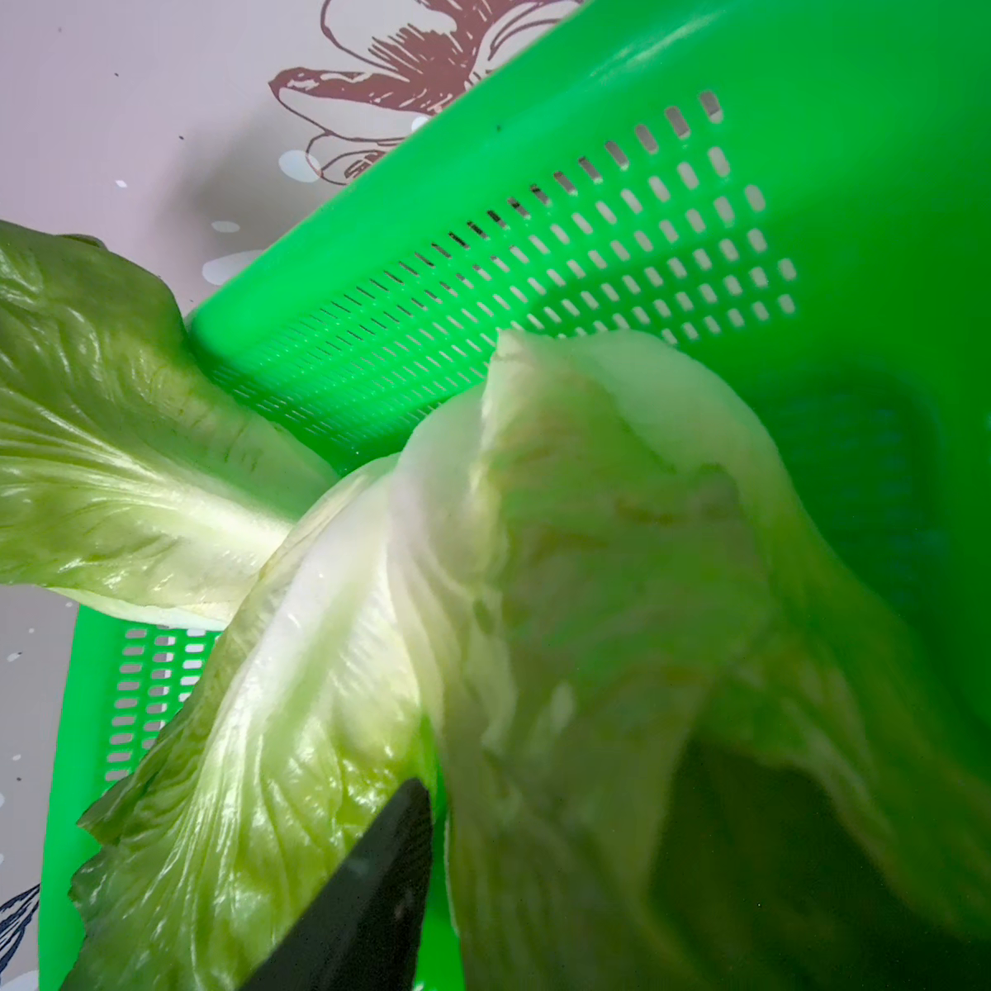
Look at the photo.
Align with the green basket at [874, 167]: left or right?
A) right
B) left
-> A
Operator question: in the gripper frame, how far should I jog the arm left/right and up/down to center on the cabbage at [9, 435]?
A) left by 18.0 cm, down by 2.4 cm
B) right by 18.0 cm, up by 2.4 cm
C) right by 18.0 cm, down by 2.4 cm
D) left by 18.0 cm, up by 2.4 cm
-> D
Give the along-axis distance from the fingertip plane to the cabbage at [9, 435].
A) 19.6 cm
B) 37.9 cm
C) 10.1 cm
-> C
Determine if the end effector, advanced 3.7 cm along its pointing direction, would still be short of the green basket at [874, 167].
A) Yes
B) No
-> A
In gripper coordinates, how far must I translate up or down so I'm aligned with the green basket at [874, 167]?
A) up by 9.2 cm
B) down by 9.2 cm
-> A
